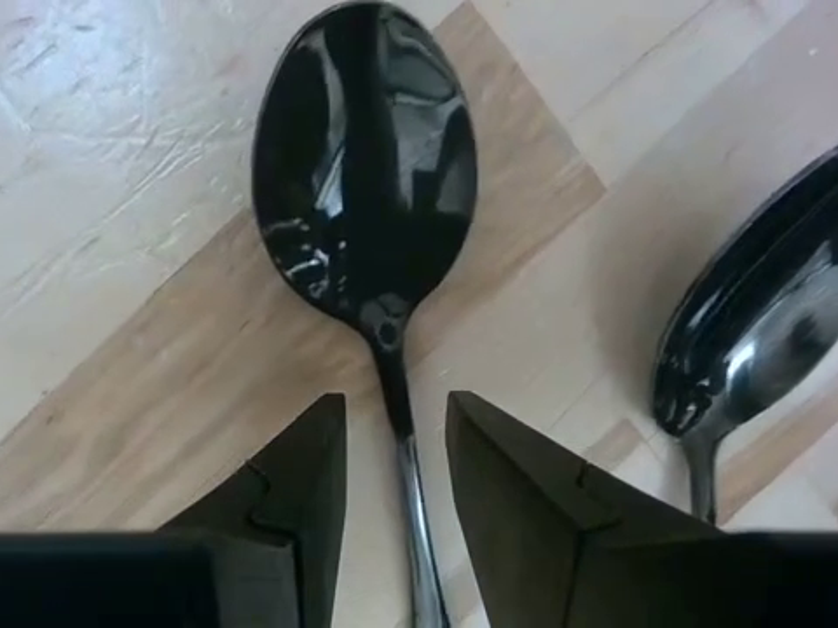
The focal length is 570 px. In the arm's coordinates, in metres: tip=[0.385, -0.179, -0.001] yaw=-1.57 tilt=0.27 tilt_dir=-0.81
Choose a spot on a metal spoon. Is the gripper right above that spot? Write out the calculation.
Metal spoon: pixel (774, 299)
Going straight down, the gripper lands at: (397, 409)
Gap right in the picture ≈ 0.066 m
Gap up in the picture ≈ 0.024 m
Picture right, in the arm's axes = (cos(yaw), sin(yaw)) = (cos(-1.57), sin(-1.57)) = (0.001, -1.000)
Picture up, in the arm's axes = (-sin(yaw), cos(yaw)) = (1.000, 0.001)
Move = gap right × picture right + gap up × picture up = 0.066 × (0.001, -1.000) + 0.024 × (1.000, 0.001) = (0.024, -0.066) m
Goal = tip + move = (0.385, -0.179) + (0.024, -0.066) = (0.409, -0.245) m
Length of the move = √(0.024² + (-0.066)²) = 0.070 m
Lined up (within 0.02 m)? 0.070 ≥ 0.02, so no
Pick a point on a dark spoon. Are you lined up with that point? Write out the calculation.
Dark spoon: pixel (367, 154)
Going straight down, the gripper lands at: (397, 409)
Gap right in the picture ≈ -0.009 m
Gap up in the picture ≈ 0.049 m
Picture right, in the arm's axes = (cos(yaw), sin(yaw)) = (cos(-1.57), sin(-1.57)) = (0.001, -1.000)
Picture up, in the arm's axes = (-sin(yaw), cos(yaw)) = (1.000, 0.001)
Move = gap right × picture right + gap up × picture up = -0.009 × (0.001, -1.000) + 0.049 × (1.000, 0.001) = (0.049, 0.009) m
Goal = tip + move = (0.385, -0.179) + (0.049, 0.009) = (0.434, -0.170) m
Length of the move = √(0.049² + 0.009²) = 0.050 m
Lined up (within 0.02 m)? 0.050 ≥ 0.02, so no
